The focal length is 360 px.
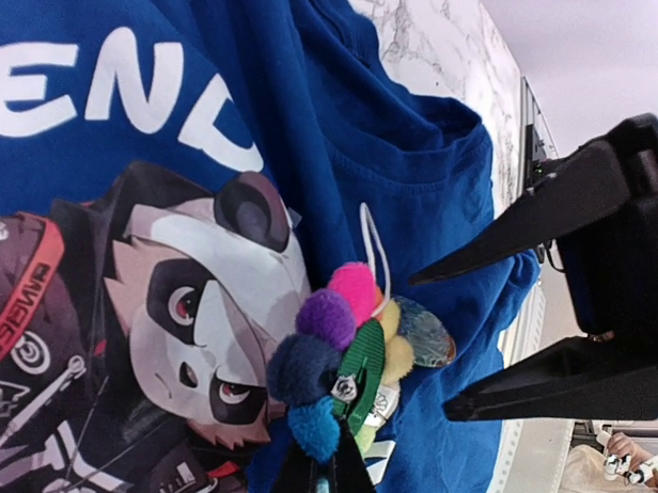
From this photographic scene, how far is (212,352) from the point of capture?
0.340 feet

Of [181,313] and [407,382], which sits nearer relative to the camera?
[181,313]

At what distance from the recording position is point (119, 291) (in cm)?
8.8

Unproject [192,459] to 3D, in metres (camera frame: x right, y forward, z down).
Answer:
(-0.041, 0.092, 0.064)

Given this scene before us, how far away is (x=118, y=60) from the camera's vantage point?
8.6 cm

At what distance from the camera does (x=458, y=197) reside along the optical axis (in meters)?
0.193

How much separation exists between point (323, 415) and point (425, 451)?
0.117 m

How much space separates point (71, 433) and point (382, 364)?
0.099 meters

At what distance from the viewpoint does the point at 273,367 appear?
0.081m

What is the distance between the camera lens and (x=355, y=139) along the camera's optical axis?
154 mm

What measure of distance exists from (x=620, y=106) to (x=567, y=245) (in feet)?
1.914

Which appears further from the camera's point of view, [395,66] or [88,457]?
[395,66]

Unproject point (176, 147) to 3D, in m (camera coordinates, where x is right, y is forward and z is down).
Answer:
(-0.045, 0.100, -0.030)

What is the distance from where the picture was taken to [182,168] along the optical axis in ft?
0.332

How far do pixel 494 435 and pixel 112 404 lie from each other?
0.895 ft

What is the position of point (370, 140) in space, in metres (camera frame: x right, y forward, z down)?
(0.018, 0.157, -0.047)

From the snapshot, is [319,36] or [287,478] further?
[319,36]

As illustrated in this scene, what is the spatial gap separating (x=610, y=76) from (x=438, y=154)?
514 millimetres

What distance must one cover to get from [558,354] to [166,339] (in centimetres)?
14.5

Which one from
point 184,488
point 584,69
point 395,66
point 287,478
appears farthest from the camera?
point 584,69

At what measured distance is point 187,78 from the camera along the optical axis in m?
0.100

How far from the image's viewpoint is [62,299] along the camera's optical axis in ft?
0.254

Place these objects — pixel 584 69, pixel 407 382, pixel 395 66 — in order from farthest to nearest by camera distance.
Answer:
pixel 584 69, pixel 395 66, pixel 407 382
